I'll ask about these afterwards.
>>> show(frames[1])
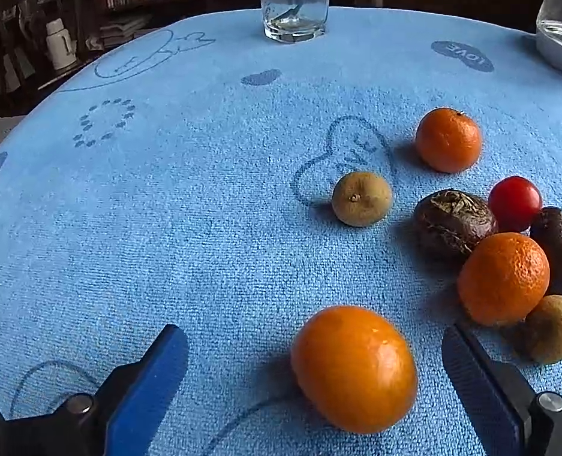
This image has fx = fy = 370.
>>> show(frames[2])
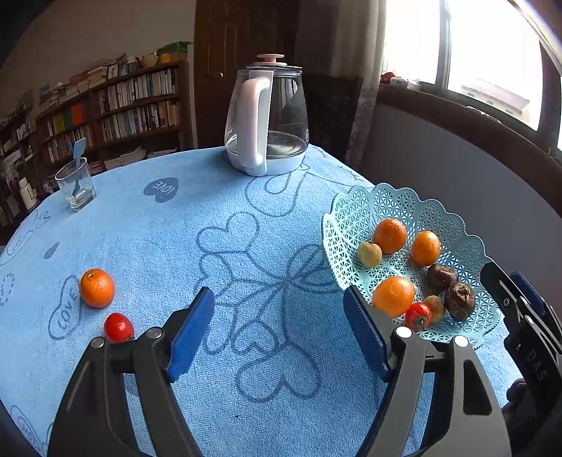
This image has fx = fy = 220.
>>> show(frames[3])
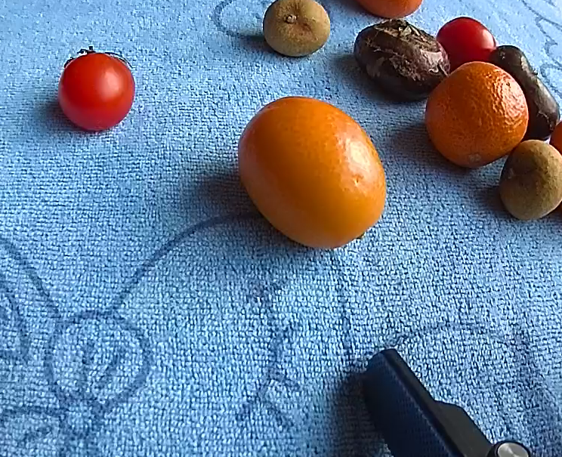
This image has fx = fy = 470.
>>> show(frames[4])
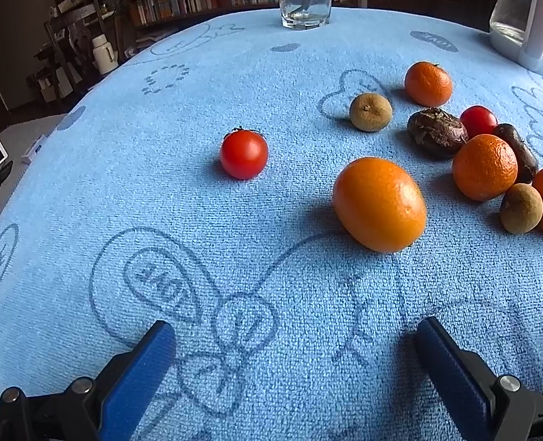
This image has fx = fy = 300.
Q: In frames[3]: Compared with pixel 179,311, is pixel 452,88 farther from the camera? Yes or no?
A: Yes.
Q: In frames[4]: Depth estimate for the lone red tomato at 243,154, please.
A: 0.152 metres.
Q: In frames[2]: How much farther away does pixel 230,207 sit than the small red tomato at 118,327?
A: 0.148 metres.
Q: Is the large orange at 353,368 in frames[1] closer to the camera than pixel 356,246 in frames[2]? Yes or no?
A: Yes.
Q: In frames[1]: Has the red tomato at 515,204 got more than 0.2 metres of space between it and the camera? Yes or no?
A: No.
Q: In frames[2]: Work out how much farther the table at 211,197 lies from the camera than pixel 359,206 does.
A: 0.054 metres.
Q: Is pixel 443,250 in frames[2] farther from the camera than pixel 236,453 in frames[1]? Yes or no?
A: Yes.
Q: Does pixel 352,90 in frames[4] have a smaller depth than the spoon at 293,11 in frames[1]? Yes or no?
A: Yes.
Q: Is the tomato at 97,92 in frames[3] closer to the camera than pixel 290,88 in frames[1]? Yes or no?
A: Yes.
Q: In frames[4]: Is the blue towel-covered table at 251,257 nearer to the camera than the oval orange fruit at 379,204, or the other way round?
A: The oval orange fruit.
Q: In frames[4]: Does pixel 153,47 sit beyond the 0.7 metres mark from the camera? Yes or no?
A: No.
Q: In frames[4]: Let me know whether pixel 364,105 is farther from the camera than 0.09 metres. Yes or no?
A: Yes.
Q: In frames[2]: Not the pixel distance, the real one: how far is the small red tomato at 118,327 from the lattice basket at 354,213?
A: 0.261 metres.
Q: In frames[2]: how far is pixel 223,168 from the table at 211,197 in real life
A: 0.098 metres.
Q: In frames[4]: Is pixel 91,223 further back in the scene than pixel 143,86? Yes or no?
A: No.
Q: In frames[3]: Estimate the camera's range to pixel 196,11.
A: 0.197 metres.
